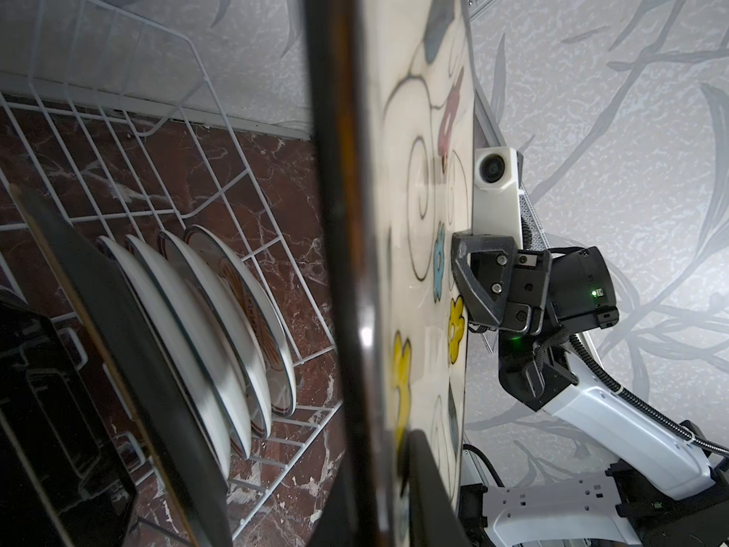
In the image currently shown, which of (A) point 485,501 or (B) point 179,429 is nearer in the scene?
(B) point 179,429

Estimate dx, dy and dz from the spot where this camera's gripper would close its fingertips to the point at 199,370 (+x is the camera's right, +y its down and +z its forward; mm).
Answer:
(-107, 5, 103)

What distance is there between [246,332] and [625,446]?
40.0cm

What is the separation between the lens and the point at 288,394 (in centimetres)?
27.0

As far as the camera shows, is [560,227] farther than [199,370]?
Yes

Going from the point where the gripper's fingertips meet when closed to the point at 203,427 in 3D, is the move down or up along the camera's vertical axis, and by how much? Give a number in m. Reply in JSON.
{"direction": "down", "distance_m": 0.035}

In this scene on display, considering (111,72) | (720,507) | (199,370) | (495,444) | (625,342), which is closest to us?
(199,370)

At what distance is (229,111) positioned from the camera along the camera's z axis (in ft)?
1.913

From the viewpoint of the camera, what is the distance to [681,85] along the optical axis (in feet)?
1.579

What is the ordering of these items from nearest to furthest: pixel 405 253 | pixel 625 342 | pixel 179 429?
1. pixel 405 253
2. pixel 179 429
3. pixel 625 342

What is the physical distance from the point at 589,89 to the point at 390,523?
734 millimetres

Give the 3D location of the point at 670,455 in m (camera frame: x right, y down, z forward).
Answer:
(0.321, 0.178, 0.294)

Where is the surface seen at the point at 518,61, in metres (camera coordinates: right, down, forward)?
(0.307, -0.392, 0.581)

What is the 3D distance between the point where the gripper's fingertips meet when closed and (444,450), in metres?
0.065

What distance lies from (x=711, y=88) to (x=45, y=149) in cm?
93.0

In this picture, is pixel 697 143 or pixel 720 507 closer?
pixel 720 507

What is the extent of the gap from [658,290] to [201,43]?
871mm

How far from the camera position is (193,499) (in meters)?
0.147

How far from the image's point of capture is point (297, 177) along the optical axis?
655 millimetres

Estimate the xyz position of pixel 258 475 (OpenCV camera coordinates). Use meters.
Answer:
(-0.126, 0.228, 0.384)

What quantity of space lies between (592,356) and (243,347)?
0.364m

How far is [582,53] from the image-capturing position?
0.533 meters

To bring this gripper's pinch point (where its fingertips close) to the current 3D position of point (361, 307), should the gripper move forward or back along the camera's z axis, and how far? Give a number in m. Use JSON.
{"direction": "back", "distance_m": 0.037}

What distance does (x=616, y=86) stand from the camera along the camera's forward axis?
20.50 inches

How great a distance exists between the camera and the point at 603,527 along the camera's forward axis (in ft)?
1.172

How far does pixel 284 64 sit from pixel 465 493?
2.458 ft

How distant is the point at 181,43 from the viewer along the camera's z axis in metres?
0.420
